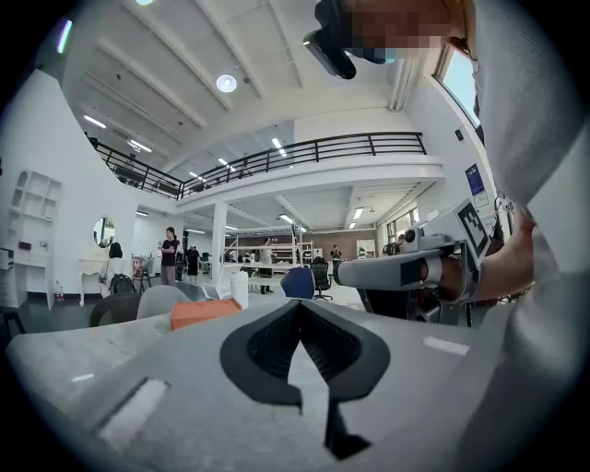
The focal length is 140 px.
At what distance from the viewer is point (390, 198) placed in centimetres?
390.9

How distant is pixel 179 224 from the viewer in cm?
469.7

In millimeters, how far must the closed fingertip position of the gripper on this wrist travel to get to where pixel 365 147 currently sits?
3563

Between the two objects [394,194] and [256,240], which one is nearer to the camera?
[394,194]

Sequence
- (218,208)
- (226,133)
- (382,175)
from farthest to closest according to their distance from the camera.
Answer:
1. (226,133)
2. (218,208)
3. (382,175)

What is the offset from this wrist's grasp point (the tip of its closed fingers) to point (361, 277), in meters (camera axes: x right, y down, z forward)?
(0.054, -0.010, 0.011)

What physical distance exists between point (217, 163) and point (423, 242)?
8.641 metres

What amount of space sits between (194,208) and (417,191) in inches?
253.48

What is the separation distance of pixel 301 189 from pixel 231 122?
13.104ft

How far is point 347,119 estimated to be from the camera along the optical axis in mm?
3023

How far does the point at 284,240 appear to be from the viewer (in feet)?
23.379

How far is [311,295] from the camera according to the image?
1453 millimetres

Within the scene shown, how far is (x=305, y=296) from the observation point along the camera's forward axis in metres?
1.457

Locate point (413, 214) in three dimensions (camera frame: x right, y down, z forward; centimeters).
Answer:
(391.6, -58.9, 386.2)

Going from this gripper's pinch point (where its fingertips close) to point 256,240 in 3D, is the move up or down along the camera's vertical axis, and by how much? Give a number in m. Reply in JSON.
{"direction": "down", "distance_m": 0.406}

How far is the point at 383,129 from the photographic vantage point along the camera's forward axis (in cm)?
270.7

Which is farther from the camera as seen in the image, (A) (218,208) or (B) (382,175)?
(A) (218,208)

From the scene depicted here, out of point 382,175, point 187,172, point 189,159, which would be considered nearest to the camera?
point 382,175

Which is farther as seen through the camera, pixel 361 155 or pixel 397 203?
pixel 397 203

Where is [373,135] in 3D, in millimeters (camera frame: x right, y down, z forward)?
(1806, -2257, 2644)

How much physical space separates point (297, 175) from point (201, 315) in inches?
112.58

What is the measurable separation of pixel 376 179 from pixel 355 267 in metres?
2.880

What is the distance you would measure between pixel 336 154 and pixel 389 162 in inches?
45.41

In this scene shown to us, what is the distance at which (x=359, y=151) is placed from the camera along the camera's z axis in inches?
106.99

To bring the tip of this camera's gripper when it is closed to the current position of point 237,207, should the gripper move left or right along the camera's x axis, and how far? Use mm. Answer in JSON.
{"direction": "left", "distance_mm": 2104}

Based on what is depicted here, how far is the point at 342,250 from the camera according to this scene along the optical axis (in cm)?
625.6

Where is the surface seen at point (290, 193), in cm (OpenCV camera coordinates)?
(-13.5, -86.9, 304.8)
